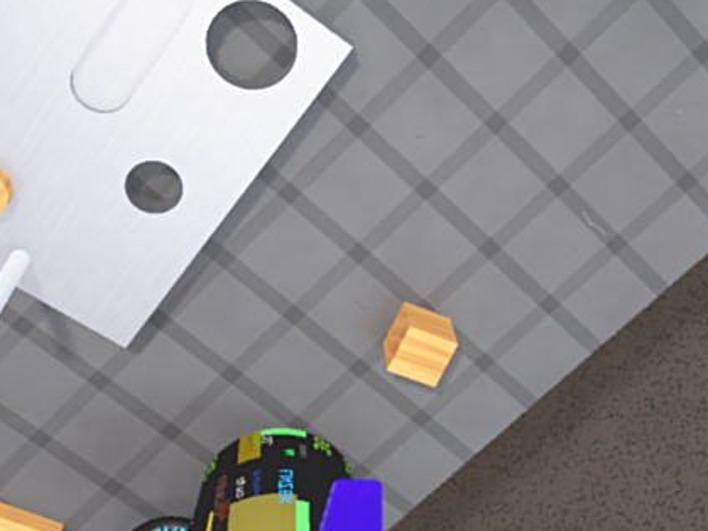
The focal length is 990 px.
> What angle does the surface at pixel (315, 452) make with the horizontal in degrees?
85
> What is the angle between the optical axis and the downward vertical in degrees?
26
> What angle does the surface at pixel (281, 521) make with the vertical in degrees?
2
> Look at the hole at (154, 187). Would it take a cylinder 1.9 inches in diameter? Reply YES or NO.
NO
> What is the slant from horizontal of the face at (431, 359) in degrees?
0
